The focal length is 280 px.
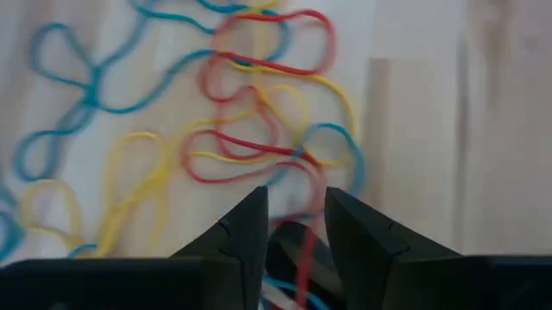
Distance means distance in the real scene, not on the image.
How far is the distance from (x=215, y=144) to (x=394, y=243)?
11.3cm

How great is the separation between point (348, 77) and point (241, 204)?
0.10m

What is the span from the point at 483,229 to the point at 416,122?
55mm

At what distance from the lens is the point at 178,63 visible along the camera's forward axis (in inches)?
6.77

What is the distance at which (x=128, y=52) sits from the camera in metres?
0.18

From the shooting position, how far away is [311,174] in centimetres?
14.2

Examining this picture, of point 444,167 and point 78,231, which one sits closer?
point 444,167

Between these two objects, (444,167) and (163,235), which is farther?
(163,235)

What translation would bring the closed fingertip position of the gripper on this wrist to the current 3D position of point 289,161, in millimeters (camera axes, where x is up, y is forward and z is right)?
(14, 37, -3)

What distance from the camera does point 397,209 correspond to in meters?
0.13

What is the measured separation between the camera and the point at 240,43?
166 millimetres

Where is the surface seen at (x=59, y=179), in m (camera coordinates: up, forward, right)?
(-0.016, 0.173, -0.133)

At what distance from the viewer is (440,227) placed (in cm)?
12.6

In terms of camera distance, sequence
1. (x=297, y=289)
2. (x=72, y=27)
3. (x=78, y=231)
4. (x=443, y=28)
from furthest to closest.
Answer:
(x=72, y=27) > (x=78, y=231) > (x=443, y=28) > (x=297, y=289)

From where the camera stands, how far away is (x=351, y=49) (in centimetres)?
15.1

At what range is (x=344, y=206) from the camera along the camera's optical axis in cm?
8.8

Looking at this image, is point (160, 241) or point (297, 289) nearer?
point (297, 289)

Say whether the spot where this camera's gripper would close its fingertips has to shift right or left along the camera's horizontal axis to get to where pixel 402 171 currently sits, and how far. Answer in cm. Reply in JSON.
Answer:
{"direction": "right", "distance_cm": 5.0}

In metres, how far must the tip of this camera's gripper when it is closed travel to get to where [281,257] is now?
0.03

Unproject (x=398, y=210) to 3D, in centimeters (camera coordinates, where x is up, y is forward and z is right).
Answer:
(-2.7, 13.1, 5.8)

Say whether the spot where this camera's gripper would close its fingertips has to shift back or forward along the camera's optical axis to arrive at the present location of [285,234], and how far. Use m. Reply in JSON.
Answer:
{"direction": "forward", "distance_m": 0.018}

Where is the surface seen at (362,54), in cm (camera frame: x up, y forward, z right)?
(5.3, 14.9, 4.7)

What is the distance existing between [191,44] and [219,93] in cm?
3.9

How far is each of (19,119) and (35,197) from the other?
59mm

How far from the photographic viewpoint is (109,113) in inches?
6.91

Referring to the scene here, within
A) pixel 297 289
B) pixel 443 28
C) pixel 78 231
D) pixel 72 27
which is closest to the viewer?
pixel 297 289

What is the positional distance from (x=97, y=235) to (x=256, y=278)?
0.424ft
